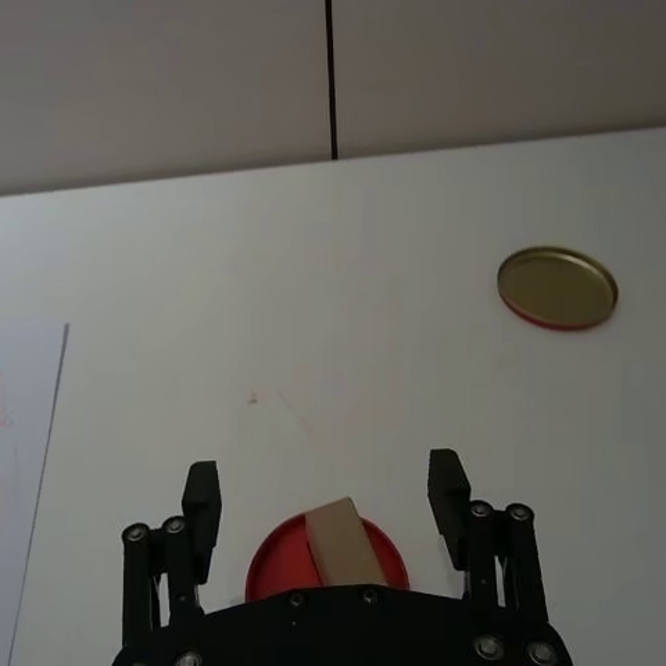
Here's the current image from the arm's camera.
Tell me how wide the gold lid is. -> Approximately 7 centimeters.
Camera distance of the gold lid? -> Approximately 31 centimeters.
